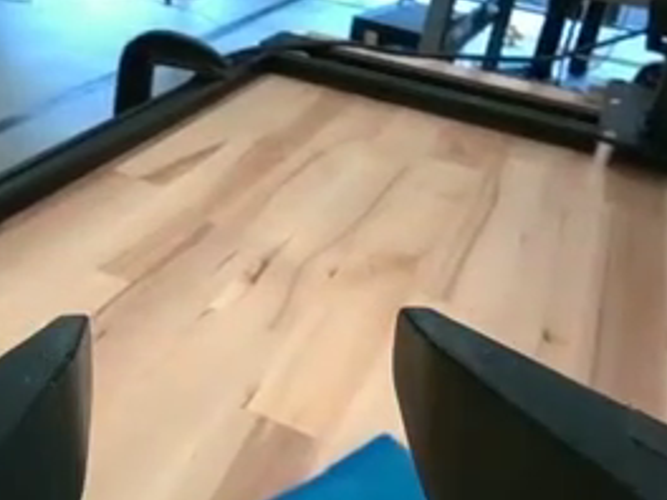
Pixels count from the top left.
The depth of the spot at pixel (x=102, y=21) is 3853 mm.
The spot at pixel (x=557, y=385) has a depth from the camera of 88 mm.
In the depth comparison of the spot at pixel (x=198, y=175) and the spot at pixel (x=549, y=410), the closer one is the spot at pixel (x=549, y=410).
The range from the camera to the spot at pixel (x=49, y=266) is 432 mm.
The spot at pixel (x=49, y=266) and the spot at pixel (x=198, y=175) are 166 mm apart.
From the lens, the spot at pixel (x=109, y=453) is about 326 mm away.
